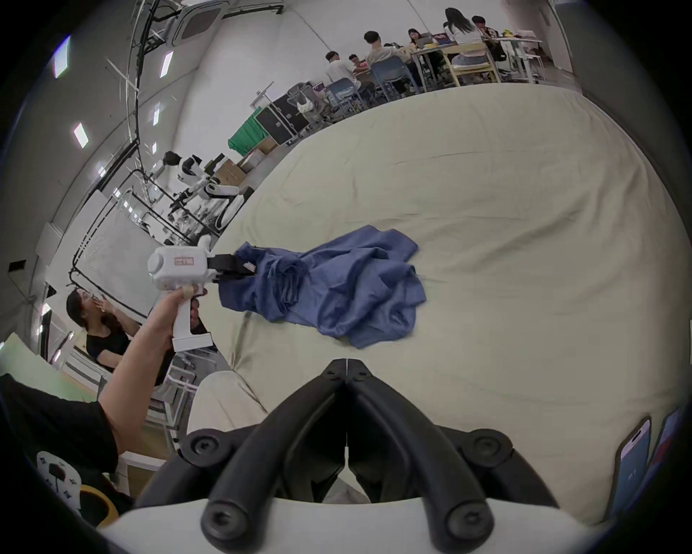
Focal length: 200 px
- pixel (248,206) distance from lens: 1081 mm
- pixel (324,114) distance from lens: 3026 mm
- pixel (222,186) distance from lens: 2229 mm
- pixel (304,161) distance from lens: 943 mm
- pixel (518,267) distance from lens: 213 mm
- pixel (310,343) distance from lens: 342 mm
